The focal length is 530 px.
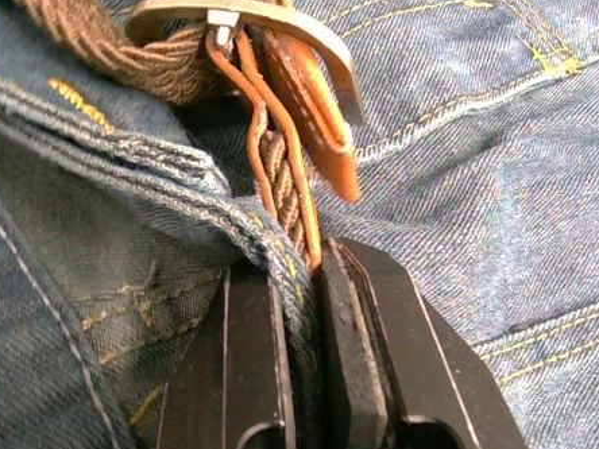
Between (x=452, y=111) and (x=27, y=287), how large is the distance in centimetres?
10.6

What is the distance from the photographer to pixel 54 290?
0.090 m

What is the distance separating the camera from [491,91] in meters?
0.147

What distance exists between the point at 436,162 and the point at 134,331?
0.268 ft

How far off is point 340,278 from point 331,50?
4.1cm

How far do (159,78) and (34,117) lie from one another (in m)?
0.024

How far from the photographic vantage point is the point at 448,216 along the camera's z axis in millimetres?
125

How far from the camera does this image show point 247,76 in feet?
0.301

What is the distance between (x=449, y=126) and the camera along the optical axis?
0.138 metres

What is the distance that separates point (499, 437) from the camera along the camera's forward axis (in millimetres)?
58

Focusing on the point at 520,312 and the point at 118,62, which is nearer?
the point at 118,62

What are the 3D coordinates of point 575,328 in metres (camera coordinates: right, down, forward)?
(0.065, 0.025, 0.129)

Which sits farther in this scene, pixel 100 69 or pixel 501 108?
pixel 501 108

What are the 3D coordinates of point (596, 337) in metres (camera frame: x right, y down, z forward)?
(0.071, 0.027, 0.130)

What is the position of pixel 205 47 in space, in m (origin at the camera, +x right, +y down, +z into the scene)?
(-0.017, -0.031, 0.094)

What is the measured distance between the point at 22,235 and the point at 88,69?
3.2 centimetres

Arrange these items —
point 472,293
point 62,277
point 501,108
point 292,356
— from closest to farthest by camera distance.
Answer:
point 292,356
point 62,277
point 472,293
point 501,108

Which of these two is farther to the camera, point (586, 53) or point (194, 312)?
point (586, 53)

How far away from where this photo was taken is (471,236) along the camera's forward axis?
4.91 inches

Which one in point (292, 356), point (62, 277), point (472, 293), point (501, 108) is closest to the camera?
point (292, 356)

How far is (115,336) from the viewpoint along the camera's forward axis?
91mm

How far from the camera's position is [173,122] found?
10.0 centimetres

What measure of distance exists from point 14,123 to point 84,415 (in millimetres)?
49
